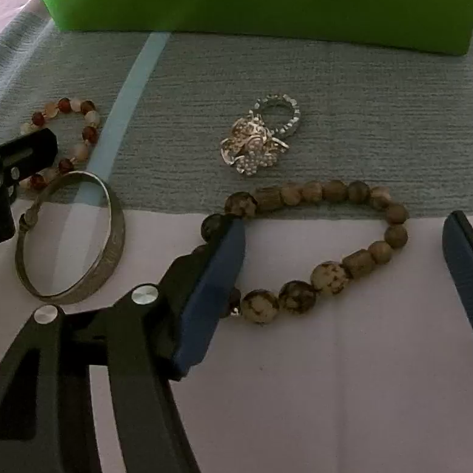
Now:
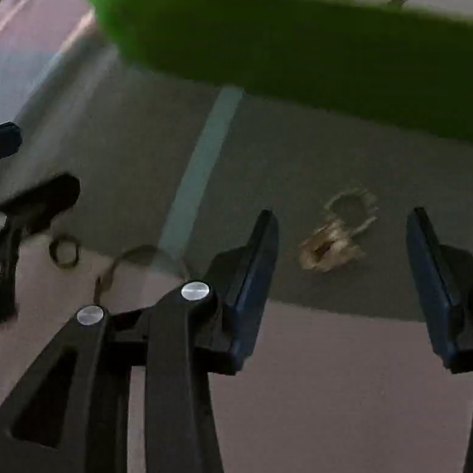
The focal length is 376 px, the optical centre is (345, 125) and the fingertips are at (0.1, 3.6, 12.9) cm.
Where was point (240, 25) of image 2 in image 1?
out of view
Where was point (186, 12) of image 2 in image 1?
out of view
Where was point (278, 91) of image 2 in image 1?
[204, 24]
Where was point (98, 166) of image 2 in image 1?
[27, 119]
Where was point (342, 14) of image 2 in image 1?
out of view
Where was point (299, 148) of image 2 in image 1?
[224, 70]
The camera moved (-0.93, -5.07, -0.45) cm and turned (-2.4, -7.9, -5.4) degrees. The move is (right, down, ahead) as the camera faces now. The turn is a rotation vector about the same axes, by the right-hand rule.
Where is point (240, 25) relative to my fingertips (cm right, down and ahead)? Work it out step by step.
In image 1: out of view, so can't triangulate
Depth by eye ≈ 16.4 cm
Right of the camera ≈ -4.8 cm
Down from the camera ≈ -4.6 cm
From the fingertips = (right, down, depth) - fingertips = (-4.8, -4.6, 16.4) - (0.1, 3.6, 12.9) = (-4.9, -8.2, 3.5) cm
Would the fingertips close on that exact spot? no
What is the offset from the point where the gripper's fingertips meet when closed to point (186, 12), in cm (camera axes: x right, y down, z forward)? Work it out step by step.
In image 1: out of view, so can't triangulate
Depth by eye ≈ 16.7 cm
Right of the camera ≈ -7.8 cm
Down from the camera ≈ -5.5 cm
From the fingertips = (right, down, depth) - fingertips = (-7.8, -5.5, 16.7) - (0.1, 3.6, 12.9) = (-7.9, -9.1, 3.8) cm
Would the fingertips close on that exact spot? no
